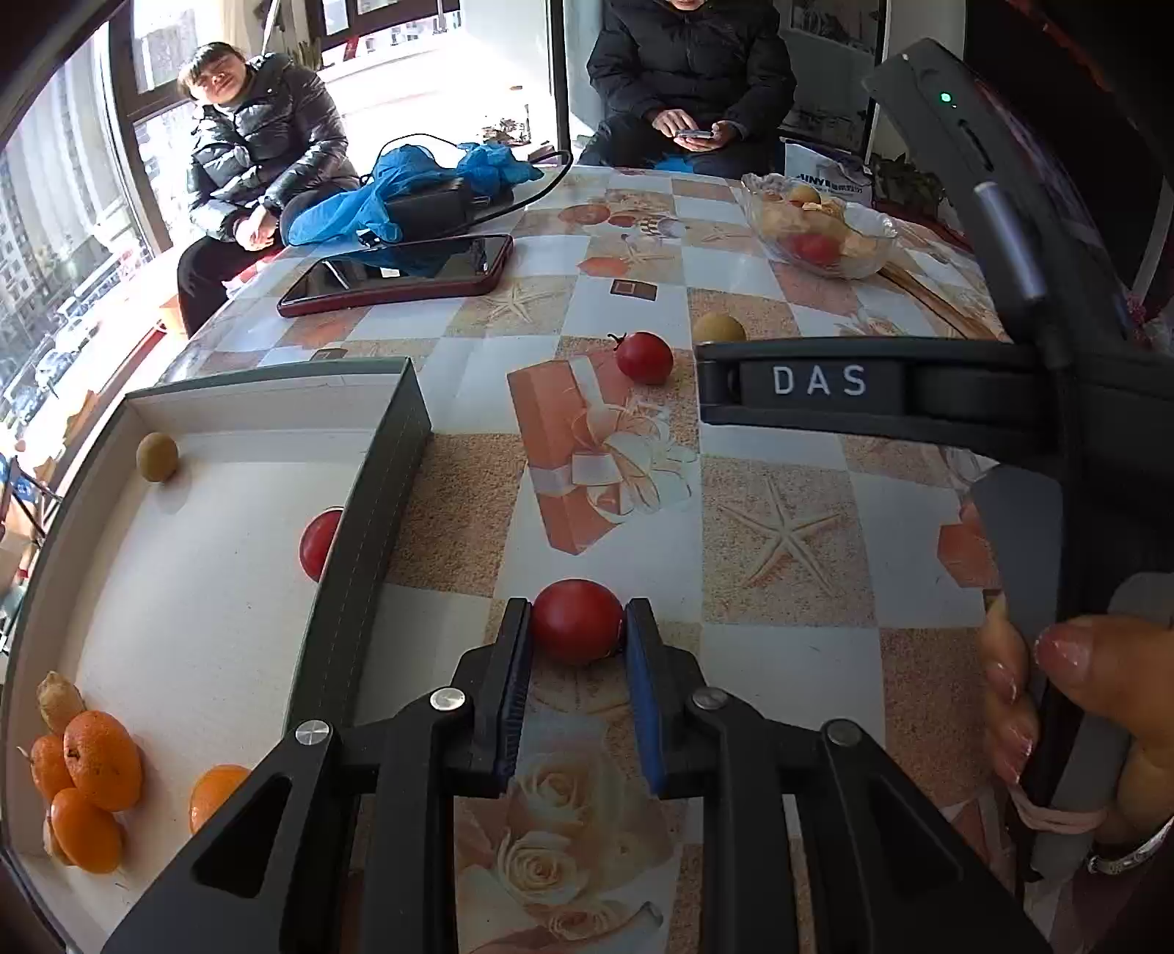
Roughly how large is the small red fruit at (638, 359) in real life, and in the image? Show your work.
Physical size ≈ 2.3 cm
Opposite edges: (616, 363), (672, 355)
Apparent size = √((672 − 616)² + (363 − 355)²) = 57 px
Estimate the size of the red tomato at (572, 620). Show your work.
Physical size ≈ 2.3 cm
Opposite edges: (531, 614), (620, 629)
Apparent size = √((620 − 531)² + (629 − 614)²) = 90 px
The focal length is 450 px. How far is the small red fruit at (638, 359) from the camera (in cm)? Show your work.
Depth = focal length × physical size / apparent size = 450 × 2.3 / 57 = 18.2 cm
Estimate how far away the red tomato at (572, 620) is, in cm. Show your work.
Depth = focal length × physical size / apparent size = 450 × 2.3 / 90 = 11.5 cm
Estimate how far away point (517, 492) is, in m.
0.16
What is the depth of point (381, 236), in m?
0.28
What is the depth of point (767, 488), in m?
0.15
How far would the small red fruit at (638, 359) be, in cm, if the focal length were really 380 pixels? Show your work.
Depth = focal length × physical size / apparent size = 380 × 2.3 / 57 = 15.3 cm
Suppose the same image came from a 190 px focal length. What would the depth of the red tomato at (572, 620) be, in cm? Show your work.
Depth = focal length × physical size / apparent size = 190 × 2.3 / 90 = 4.9 cm
